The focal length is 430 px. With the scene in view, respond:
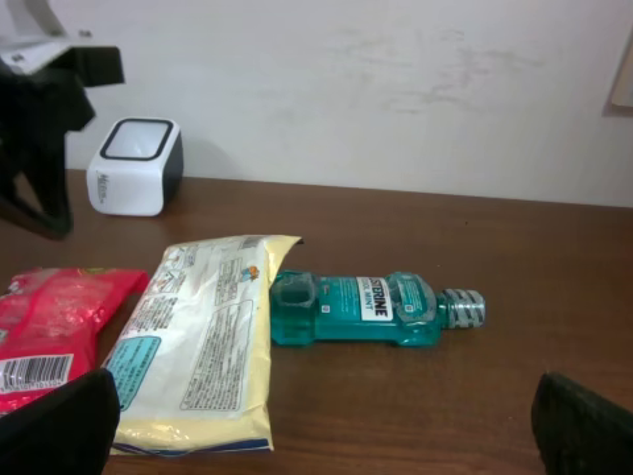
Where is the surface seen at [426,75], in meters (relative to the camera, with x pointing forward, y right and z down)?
(0.546, 0.142, -0.208)

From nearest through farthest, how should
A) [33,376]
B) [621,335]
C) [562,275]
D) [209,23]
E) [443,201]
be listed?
[33,376] < [621,335] < [562,275] < [209,23] < [443,201]

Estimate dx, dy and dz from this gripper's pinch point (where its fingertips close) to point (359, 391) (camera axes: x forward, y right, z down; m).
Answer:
(0.211, 0.029, 0.075)

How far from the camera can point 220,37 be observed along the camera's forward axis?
54.3cm

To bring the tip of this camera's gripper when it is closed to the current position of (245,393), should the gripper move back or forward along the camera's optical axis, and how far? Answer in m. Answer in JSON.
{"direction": "forward", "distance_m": 0.160}

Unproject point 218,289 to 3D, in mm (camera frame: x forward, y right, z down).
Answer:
(332, -76, 40)

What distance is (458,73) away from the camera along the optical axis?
1.775 ft

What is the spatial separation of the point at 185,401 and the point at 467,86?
497mm

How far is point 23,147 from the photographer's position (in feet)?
0.670

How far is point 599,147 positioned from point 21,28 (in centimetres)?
78.5

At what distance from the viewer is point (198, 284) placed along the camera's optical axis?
0.346m

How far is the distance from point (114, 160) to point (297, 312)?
1.065 feet

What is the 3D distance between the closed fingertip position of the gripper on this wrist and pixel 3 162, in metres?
0.191

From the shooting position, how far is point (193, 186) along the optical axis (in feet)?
2.000

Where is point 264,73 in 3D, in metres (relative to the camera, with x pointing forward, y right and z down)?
(0.561, -0.068, -0.216)

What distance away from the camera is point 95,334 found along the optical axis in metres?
0.310

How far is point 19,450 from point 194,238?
16.92 inches

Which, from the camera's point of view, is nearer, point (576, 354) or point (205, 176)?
point (576, 354)

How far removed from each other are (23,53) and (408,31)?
0.426 metres

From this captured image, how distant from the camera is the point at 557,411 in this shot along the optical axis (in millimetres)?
85

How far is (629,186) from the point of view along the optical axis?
59.5 centimetres

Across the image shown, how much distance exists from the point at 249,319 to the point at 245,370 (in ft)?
0.130

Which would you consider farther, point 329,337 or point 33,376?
point 329,337

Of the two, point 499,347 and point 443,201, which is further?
point 443,201

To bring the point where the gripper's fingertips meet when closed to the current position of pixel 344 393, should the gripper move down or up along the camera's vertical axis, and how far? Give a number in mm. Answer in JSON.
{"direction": "down", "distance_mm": 76}

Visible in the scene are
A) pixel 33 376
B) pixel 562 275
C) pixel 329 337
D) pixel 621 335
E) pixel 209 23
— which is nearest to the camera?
pixel 33 376

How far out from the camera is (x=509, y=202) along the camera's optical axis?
1.979 ft
